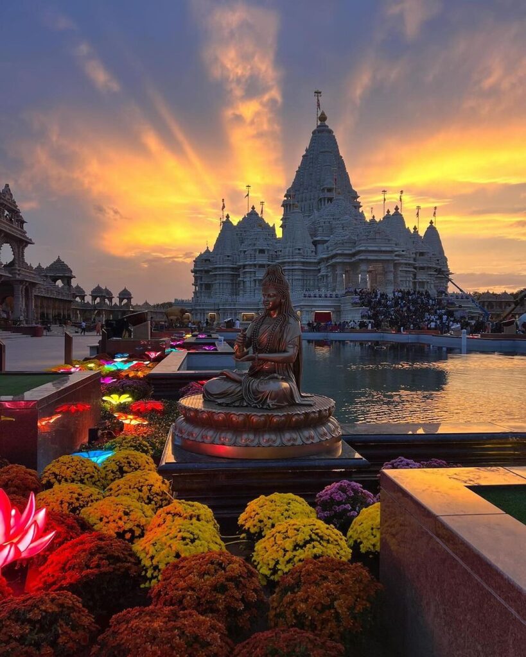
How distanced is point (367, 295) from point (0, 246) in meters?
33.0

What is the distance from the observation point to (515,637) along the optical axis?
1738mm

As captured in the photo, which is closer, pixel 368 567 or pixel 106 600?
pixel 106 600

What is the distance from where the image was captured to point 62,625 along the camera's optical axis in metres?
2.27

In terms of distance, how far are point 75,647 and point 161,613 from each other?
15.3 inches

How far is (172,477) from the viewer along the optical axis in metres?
4.38

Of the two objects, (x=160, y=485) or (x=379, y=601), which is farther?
(x=160, y=485)

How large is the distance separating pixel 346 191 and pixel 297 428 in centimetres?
6985

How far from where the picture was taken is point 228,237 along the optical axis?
7119 cm

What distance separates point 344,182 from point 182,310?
1215 inches

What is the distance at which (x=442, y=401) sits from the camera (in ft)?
35.2

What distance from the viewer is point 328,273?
5678 centimetres

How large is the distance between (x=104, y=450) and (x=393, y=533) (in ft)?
14.2

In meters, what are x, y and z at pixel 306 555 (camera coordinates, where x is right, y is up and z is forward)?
(0.27, -1.39, 3.10)

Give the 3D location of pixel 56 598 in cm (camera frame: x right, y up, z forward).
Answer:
(-97, -127, 239)

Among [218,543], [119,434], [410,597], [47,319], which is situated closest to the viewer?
[410,597]

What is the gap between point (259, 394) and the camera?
4789 millimetres

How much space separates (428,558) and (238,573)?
39.3 inches

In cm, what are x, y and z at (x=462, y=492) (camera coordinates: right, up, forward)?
(104, -86, 265)

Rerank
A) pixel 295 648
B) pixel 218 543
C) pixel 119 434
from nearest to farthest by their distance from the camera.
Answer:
1. pixel 295 648
2. pixel 218 543
3. pixel 119 434

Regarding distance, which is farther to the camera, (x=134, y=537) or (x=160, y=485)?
(x=160, y=485)

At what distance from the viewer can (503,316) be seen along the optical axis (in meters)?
49.5

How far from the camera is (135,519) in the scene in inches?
142
